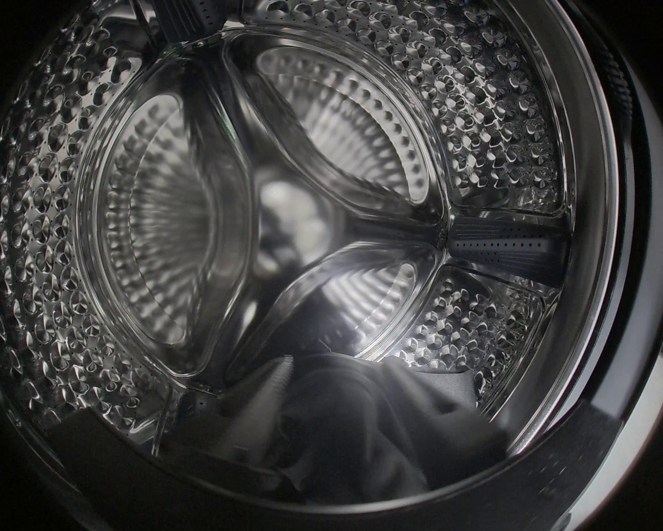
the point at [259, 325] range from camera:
17.8 centimetres
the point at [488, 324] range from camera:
18.6 centimetres
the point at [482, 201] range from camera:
20.3 centimetres
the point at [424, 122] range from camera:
20.9 centimetres
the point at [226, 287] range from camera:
15.5 centimetres
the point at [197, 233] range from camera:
14.0 centimetres
